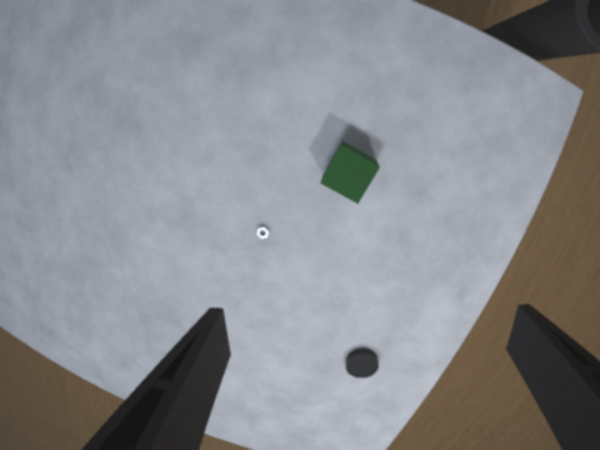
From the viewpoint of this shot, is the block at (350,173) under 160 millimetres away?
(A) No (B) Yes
A
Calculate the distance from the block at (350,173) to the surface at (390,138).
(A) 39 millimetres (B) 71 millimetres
B
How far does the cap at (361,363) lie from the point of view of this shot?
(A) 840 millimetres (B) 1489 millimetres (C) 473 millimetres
C
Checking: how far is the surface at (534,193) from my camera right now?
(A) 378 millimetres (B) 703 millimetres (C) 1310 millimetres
A
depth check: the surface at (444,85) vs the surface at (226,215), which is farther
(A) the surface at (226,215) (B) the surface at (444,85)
A
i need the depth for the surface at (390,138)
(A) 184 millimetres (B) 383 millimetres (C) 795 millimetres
B
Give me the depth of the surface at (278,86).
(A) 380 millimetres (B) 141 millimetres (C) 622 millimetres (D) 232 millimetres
A
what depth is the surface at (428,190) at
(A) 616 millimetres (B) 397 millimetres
B
